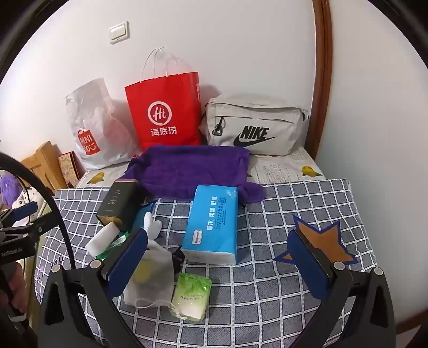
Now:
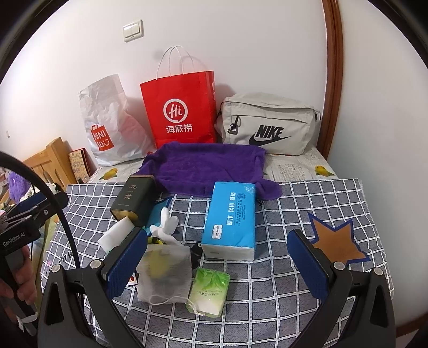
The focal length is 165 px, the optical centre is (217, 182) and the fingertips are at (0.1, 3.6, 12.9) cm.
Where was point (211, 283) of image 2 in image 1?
[193, 288]
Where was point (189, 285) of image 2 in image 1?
[172, 290]
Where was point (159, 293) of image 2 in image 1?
[144, 297]
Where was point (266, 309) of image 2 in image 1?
[248, 314]
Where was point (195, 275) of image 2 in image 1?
[178, 279]
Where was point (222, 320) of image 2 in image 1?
[205, 323]
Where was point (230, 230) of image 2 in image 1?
[210, 236]
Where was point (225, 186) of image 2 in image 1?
[207, 190]
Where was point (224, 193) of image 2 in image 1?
[205, 198]
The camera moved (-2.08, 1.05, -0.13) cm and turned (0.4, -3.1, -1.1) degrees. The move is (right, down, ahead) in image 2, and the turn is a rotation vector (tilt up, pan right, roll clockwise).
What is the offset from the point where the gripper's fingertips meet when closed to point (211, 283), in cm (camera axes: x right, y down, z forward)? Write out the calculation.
Match in image 1: (193, 288)
Lens distortion: too large to triangulate
Estimated depth ≈ 22.2 cm
Right of the camera ≈ -0.9 cm
Down from the camera ≈ 15.8 cm
Offset = (right, down, depth) - fingertips = (-0.9, 15.8, 22.2) - (0.1, 3.6, 12.9) = (-1.0, 12.2, 9.3) cm
Between the fingers? no
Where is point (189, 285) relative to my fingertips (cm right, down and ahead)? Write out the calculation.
Match in image 1: (172, 290)
Lens distortion: too large to triangulate
Estimated depth ≈ 22.7 cm
Right of the camera ≈ -4.6 cm
Down from the camera ≈ 16.8 cm
Offset = (right, down, depth) - fingertips = (-4.6, 16.8, 22.7) - (0.1, 3.6, 12.9) = (-4.7, 13.2, 9.8) cm
Between the fingers? no
